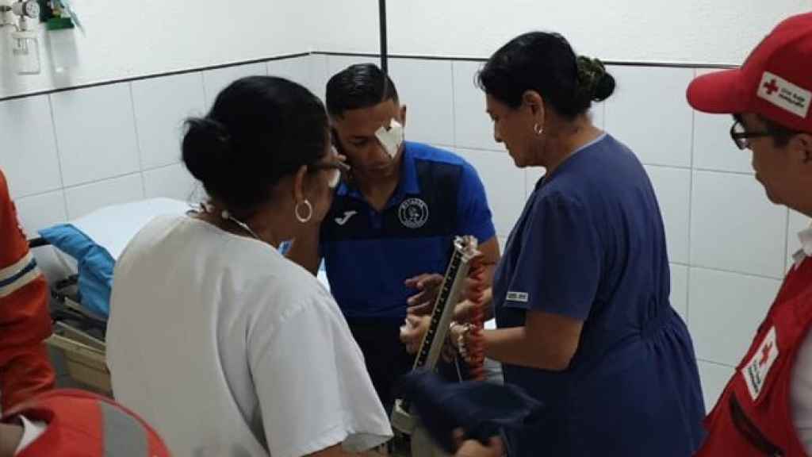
[request] distance from camera to the woman in blue scrubs located at (584, 270) (meters)? Leave out the unit.
[reply] 3.10
[request] What is the depth value of the man in blue jersey located at (390, 220) (meters)? Leave out the unit.
[reply] 3.56
[request] Edge to edge, how wide is the woman in blue scrubs located at (584, 270) (meters)? Leave out the unit.
[reply] 0.53
